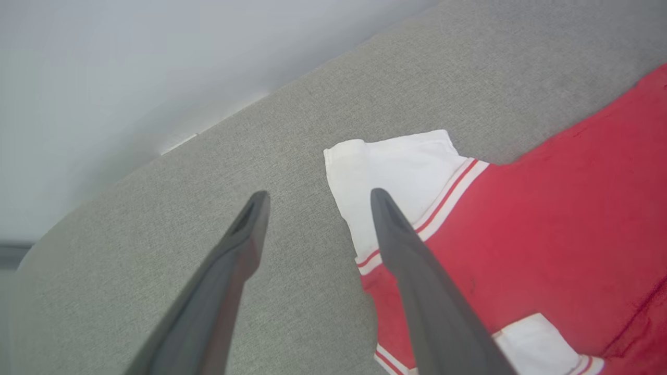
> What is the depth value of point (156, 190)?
roughly 11.9 inches
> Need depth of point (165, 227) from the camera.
roughly 11.1 inches
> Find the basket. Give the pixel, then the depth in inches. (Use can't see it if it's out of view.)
can't see it
